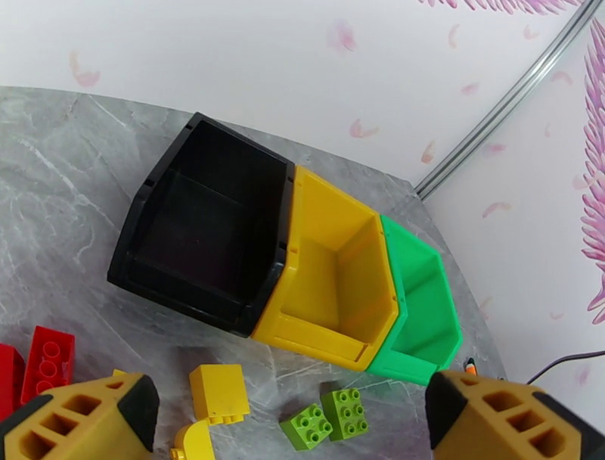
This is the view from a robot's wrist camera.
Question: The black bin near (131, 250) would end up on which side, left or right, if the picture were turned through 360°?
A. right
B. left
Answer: B.

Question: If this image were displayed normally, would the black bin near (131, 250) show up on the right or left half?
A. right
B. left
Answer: B.

